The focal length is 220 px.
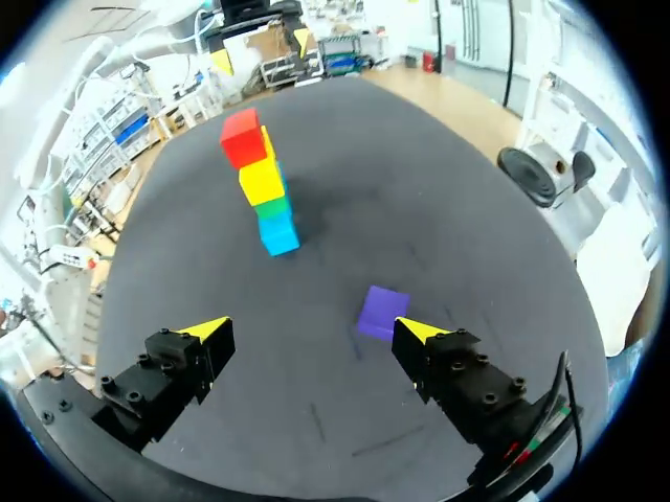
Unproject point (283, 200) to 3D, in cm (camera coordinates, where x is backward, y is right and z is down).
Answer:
(-20.2, -3.5, -4.0)

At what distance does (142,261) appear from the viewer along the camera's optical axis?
0.256m

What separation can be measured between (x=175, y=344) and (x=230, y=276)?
16.0cm

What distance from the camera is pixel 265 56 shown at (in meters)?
2.642

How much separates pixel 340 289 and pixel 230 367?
12.2 cm

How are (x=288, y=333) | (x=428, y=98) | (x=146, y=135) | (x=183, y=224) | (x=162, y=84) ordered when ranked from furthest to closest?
(x=146, y=135) > (x=162, y=84) > (x=428, y=98) > (x=183, y=224) > (x=288, y=333)

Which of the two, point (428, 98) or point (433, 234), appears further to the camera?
point (428, 98)

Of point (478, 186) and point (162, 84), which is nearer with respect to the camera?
point (478, 186)

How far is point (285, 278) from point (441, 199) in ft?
0.639

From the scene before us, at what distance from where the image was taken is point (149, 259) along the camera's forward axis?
10.08 inches

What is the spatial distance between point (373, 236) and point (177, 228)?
273mm

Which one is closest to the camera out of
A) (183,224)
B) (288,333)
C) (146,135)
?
(288,333)

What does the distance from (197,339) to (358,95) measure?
56.0 centimetres

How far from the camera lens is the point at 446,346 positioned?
0.061 m

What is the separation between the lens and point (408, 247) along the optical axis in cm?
20.1

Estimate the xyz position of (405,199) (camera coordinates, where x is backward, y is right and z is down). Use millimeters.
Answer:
(-235, 97, -50)

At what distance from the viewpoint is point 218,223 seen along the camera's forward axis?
26.6 cm

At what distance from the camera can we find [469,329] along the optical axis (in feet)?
0.474

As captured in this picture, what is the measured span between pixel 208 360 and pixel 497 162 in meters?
1.003

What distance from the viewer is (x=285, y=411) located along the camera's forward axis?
0.134m

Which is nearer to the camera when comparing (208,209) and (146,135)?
(208,209)

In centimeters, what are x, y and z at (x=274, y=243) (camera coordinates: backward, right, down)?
(-20.8, -4.3, 0.0)

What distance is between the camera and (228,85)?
291.5 centimetres
